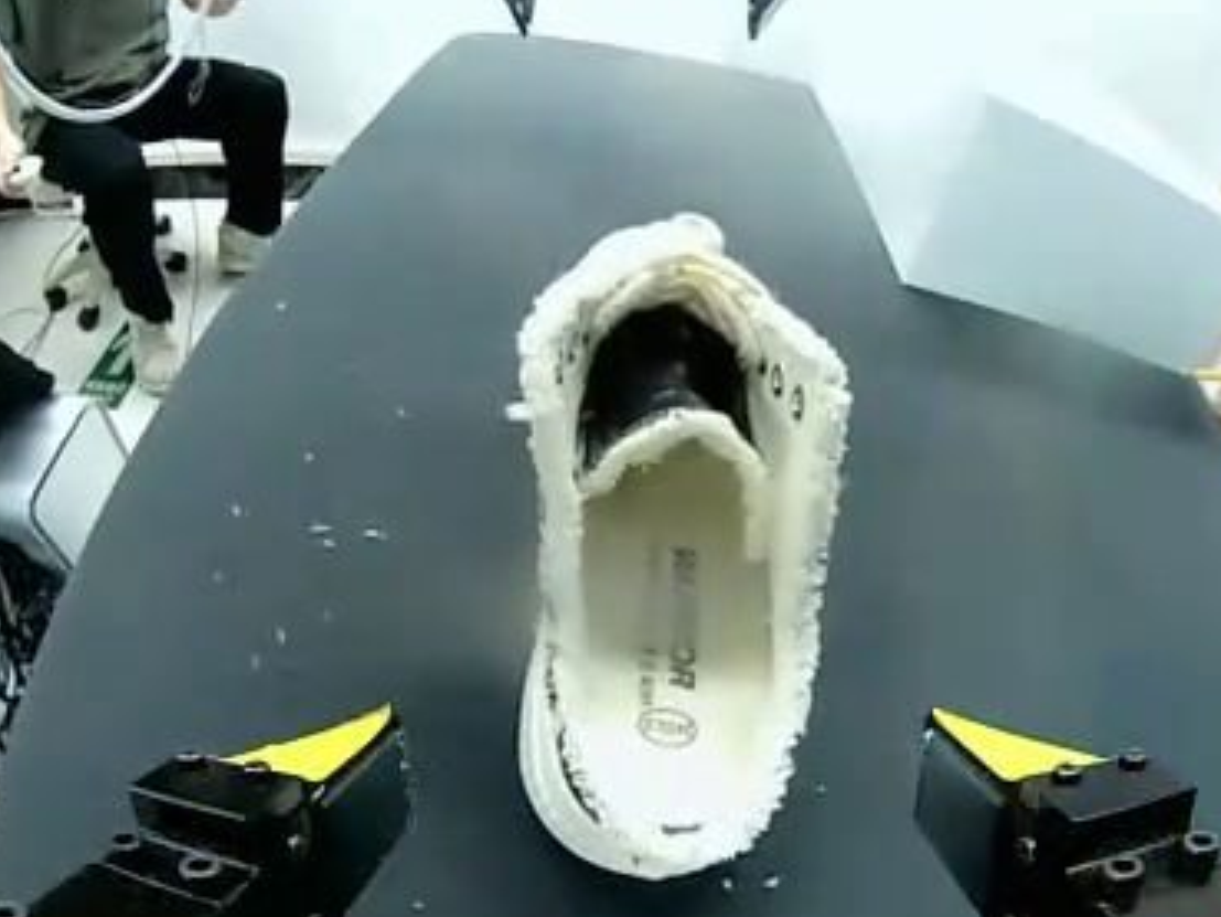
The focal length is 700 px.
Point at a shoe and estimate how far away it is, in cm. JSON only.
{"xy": [676, 524], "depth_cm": 23.4}
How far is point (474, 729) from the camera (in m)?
0.20
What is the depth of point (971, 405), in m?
0.36
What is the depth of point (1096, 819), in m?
0.06
